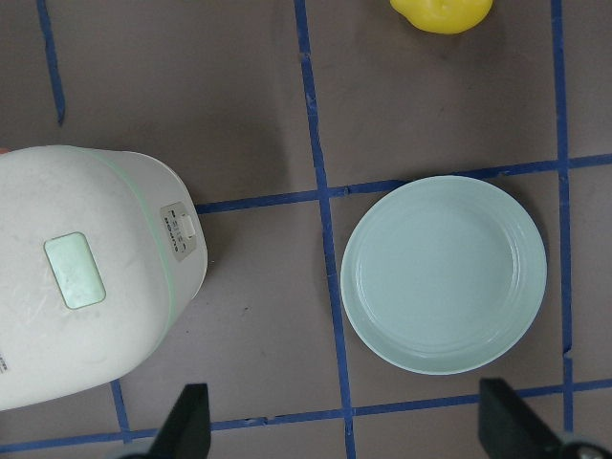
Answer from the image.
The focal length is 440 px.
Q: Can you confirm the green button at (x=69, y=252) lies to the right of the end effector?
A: no
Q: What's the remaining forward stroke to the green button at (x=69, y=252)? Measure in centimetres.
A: 11.4 centimetres.
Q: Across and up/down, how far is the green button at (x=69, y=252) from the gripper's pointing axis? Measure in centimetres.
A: Left 15.7 centimetres, then up 3.1 centimetres.
